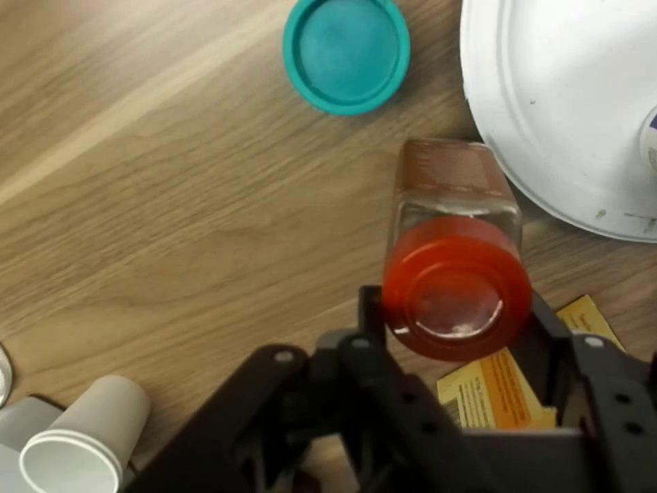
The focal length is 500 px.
<question>Estimate the distance between the camera and the teal cup near x=346, y=55. (in cm)</question>
<answer>20.4</answer>
<question>Tell me how far into the scene the surface at x=533, y=341 sits, measured from the camera. (in cm)</question>
<answer>14.2</answer>
<question>What's the range from the camera to the surface at x=211, y=209 (cm)?</question>
<answer>29.8</answer>
<question>Check whether the surface at x=0, y=168 lies at a greater depth than the surface at x=547, y=129. Return a boolean.</question>
<answer>True</answer>
<question>What's the length of the vector from the surface at x=533, y=341 to the teal cup near x=346, y=55 (cm)?</question>
<answer>13.3</answer>
